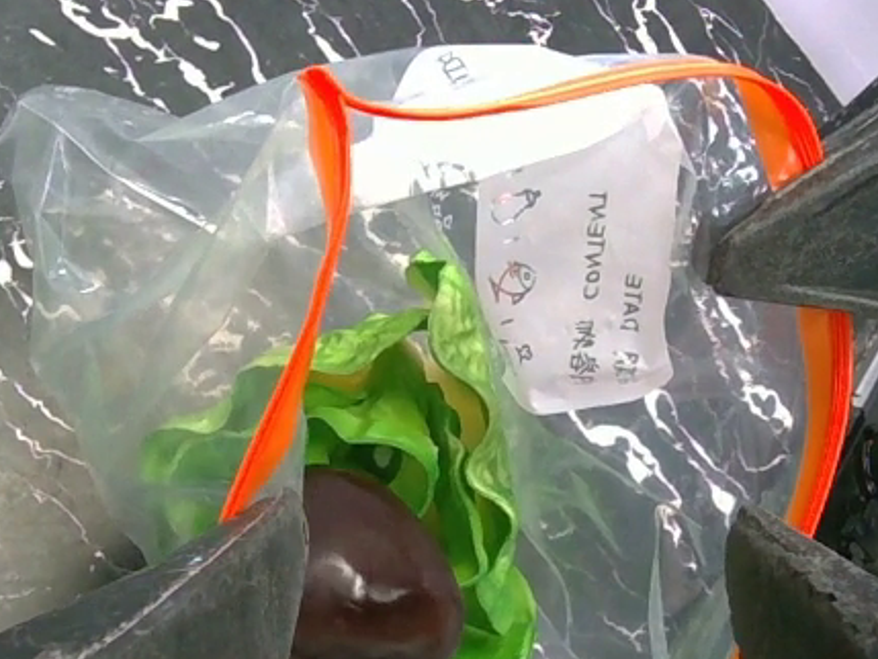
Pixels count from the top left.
(1) Check whether the camera can see a dark purple ball.
Solution: yep
